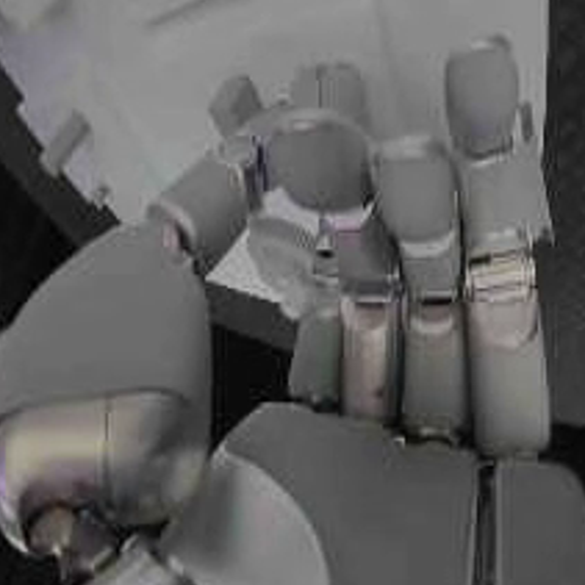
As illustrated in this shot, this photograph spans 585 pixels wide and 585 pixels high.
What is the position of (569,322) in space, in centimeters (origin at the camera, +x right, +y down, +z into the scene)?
(16.3, 2.2, 18.9)

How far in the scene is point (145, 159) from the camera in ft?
0.76

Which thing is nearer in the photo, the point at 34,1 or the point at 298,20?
the point at 298,20

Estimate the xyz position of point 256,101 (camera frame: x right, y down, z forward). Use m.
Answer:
(-0.014, -0.060, 0.138)

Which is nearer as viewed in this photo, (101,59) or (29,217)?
(101,59)

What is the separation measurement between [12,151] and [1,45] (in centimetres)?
25.6

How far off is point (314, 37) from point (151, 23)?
0.08m

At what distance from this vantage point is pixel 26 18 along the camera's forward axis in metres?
0.14

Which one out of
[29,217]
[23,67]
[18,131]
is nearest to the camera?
[23,67]

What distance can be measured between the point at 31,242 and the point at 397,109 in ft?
4.33

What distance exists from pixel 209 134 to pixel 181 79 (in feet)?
0.09

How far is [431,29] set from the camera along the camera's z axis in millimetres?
98

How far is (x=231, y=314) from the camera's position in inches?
18.46

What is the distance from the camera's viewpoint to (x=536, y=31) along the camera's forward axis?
8.4 centimetres

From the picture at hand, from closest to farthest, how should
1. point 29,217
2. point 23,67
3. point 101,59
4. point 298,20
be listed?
point 298,20
point 101,59
point 23,67
point 29,217

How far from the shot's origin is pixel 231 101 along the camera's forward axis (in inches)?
5.08

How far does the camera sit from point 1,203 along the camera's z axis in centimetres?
95.4

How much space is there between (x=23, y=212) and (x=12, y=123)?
2.896 ft

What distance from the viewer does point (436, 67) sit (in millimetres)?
107

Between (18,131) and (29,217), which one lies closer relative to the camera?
(18,131)

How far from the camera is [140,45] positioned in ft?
0.51

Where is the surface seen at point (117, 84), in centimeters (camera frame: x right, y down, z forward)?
(-10.2, -9.3, 18.6)

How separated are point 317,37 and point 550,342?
0.21m
